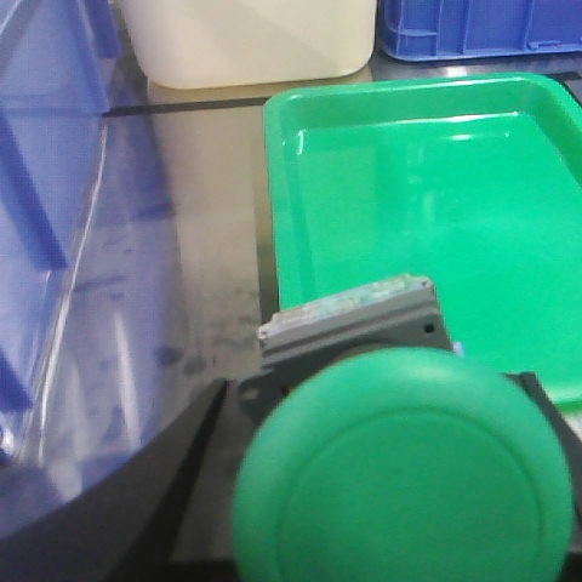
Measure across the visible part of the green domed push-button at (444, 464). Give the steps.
Physical span ≈ 4.1 cm
Edges: (243, 464), (565, 464)
Span in the image = 565 - 243 = 322 px
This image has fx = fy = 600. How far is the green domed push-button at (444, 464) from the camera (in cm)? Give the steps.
Depth = focal length * physical span / span in the image = 600 * 4.1 / 322 = 7.6 cm
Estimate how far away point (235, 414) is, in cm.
10.9
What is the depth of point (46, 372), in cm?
33.7
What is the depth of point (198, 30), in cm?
52.2
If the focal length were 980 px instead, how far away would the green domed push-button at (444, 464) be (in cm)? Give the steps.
Depth = focal length * physical span / span in the image = 980 * 4.1 / 322 = 12.5 cm
